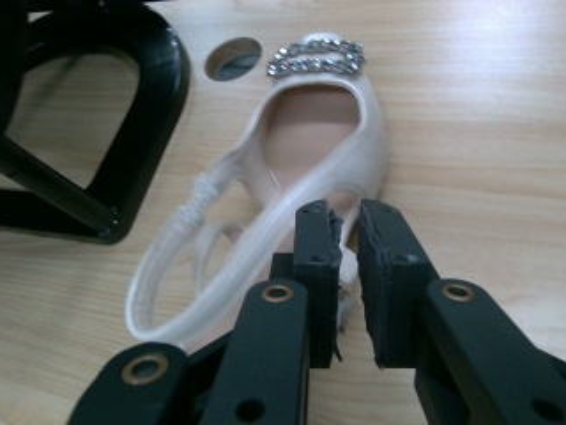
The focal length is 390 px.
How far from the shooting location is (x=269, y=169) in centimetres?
22.2

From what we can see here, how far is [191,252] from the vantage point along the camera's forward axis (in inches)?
9.34

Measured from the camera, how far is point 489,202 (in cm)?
19.4

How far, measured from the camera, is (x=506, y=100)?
0.720 ft

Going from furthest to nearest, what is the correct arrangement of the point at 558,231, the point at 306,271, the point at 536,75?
the point at 536,75, the point at 558,231, the point at 306,271

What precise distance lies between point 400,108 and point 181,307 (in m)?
0.18

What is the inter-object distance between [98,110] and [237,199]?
0.17m

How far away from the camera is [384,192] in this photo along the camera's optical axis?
0.711ft

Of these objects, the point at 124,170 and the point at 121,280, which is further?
the point at 124,170

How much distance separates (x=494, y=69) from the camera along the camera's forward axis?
0.23 m

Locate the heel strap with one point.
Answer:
[243, 254]

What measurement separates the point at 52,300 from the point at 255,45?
0.782 feet

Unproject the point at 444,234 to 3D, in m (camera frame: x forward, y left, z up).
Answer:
(0.194, -0.085, -0.012)

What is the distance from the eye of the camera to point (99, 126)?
323mm

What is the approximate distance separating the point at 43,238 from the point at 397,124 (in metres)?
0.26

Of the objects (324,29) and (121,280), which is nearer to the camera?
(121,280)

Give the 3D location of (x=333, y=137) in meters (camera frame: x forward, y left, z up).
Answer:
(0.214, -0.029, 0.042)

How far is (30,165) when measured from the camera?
20.3 cm
